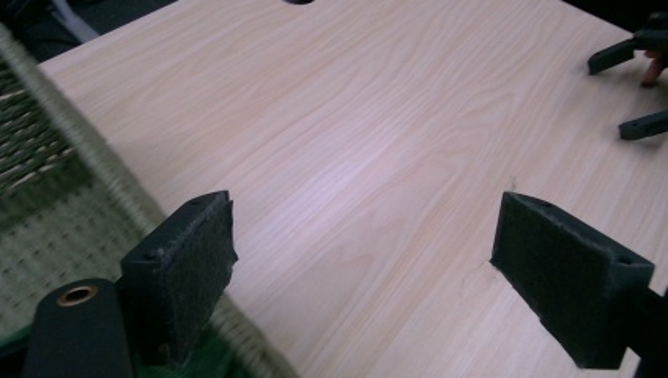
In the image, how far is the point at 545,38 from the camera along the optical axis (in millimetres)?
412

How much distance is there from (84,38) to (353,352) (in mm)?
1619

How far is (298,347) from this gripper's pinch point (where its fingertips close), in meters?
0.15

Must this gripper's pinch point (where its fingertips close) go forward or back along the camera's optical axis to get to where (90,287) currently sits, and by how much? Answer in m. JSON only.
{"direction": "back", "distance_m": 0.051}

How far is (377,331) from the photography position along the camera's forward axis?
0.23 metres

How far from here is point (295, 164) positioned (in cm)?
29.6

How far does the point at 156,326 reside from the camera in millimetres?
65

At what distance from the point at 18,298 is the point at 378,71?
13.78 inches

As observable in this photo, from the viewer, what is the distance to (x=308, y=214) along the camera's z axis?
272mm

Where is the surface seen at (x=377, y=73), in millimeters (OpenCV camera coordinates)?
(45, -122, 360)

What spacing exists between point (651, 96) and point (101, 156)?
1.662ft

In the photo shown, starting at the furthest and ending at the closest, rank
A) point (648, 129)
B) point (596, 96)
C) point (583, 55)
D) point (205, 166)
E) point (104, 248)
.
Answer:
point (583, 55) > point (596, 96) > point (648, 129) > point (205, 166) > point (104, 248)

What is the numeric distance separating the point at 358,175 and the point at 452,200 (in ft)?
0.27

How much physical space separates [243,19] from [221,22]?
0.03 metres

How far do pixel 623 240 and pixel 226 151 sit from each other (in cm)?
34.1

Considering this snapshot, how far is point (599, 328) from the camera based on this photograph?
0.07 metres

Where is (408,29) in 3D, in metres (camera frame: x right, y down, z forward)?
(0.088, -0.189, 0.403)

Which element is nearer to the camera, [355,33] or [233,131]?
[233,131]

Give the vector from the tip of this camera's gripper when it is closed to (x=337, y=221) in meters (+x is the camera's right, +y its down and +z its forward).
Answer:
(-0.007, 0.018, 0.158)

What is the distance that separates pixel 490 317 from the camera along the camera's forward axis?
0.794 feet

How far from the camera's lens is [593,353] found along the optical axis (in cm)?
6.6

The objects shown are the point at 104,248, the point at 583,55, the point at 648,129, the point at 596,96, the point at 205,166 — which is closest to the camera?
the point at 104,248

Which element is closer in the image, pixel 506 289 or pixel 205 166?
pixel 506 289

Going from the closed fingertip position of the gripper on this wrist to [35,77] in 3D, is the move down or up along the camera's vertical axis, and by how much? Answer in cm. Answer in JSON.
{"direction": "up", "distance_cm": 6.4}

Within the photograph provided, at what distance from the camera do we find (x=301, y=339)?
227 millimetres

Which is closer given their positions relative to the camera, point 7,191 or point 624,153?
point 7,191

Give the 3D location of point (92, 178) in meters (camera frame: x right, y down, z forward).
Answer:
(-0.191, -0.008, 0.268)
